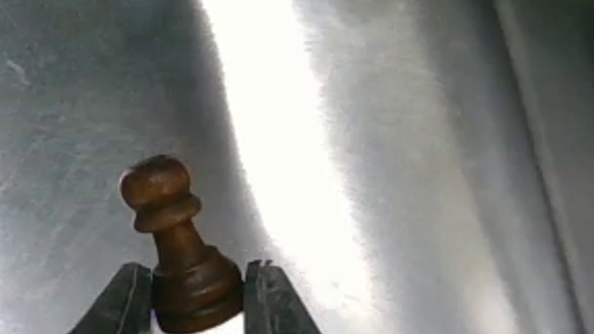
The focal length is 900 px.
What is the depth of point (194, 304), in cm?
13.8
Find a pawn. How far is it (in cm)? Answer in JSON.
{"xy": [199, 287], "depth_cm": 13.8}
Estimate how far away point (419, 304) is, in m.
0.192
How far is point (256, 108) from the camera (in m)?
0.177
